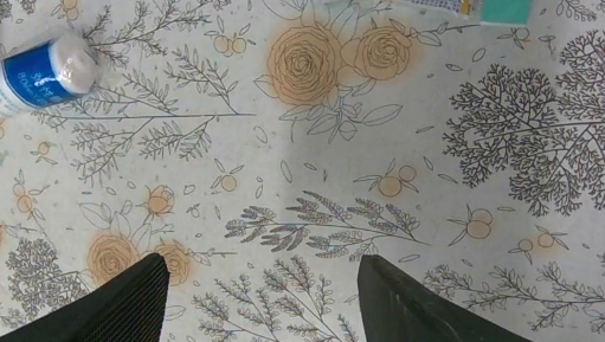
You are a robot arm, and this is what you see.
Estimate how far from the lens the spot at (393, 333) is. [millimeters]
Roughly 110 mm.
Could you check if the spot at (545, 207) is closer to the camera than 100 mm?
Nope
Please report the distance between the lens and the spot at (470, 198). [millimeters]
The depth is 257 mm.
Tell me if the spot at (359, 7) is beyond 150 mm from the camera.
Yep
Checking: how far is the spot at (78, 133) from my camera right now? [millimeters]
That's 314 mm.
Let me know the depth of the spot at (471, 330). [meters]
About 0.090 m.
